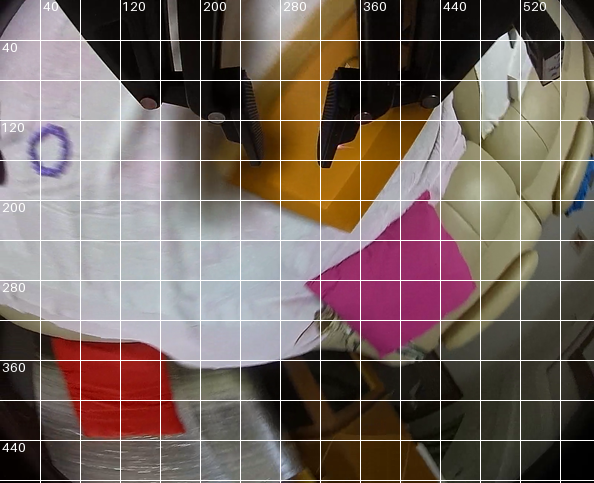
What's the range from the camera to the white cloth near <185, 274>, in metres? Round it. 0.32
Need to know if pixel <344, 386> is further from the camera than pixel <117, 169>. yes
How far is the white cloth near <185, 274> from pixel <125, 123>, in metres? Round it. 0.24
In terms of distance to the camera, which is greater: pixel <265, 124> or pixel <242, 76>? pixel <265, 124>
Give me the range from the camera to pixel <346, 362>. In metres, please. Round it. 0.90
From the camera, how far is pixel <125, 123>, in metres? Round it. 0.15
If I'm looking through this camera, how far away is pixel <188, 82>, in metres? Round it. 0.06
